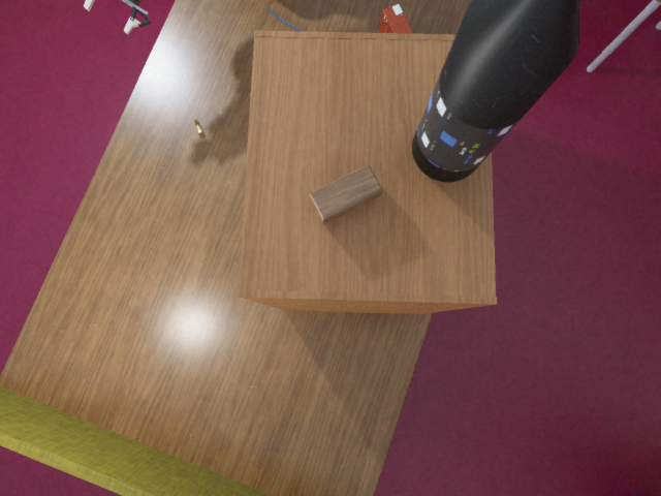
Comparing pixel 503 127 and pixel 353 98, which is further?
pixel 353 98

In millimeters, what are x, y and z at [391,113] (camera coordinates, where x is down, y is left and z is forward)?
(-172, -78, 581)

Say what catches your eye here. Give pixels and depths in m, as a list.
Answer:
- block (346, 194): 0.536 m

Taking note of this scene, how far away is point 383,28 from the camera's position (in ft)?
3.284

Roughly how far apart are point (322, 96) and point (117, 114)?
1.688 meters

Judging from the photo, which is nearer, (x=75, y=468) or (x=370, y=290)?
(x=370, y=290)

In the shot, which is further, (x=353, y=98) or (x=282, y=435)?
(x=282, y=435)

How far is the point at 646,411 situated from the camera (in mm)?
1732

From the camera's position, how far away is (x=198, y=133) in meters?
1.105

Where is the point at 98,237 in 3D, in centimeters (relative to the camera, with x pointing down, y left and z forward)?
(-2.6, 54.6, 107.4)

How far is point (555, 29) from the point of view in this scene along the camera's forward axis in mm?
304

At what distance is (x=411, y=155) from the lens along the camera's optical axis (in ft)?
1.876

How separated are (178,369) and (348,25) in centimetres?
93.3

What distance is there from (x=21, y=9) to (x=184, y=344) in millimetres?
1954

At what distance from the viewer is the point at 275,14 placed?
1161mm

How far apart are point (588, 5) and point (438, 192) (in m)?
2.037

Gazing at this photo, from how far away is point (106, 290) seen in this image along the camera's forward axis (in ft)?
3.453

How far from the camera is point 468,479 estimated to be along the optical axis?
1.699 metres
